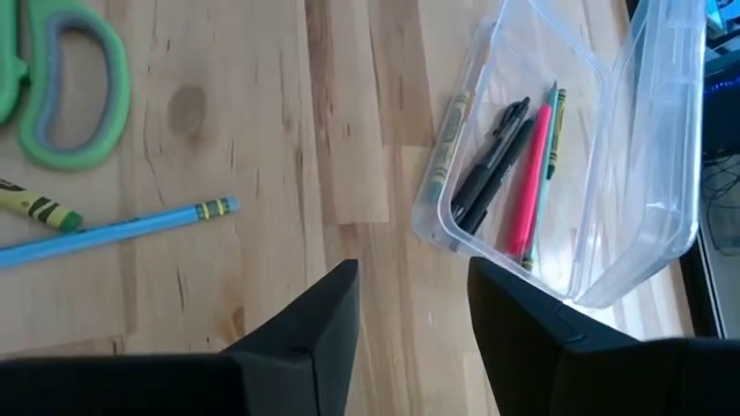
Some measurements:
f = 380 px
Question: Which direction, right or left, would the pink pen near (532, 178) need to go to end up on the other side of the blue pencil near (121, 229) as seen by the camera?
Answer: Left

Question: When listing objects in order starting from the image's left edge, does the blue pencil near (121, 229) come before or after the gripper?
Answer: Before

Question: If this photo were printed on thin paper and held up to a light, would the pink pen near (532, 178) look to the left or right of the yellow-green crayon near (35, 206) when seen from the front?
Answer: Right

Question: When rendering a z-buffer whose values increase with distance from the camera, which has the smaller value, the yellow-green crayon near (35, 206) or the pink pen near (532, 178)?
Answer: The yellow-green crayon

